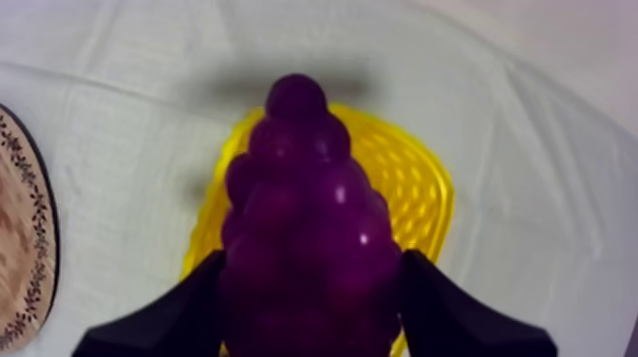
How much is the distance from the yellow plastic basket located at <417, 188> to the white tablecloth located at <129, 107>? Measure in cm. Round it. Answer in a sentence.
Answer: Measured in 3D, the distance from the yellow plastic basket located at <417, 188> to the white tablecloth located at <129, 107> is 28cm.
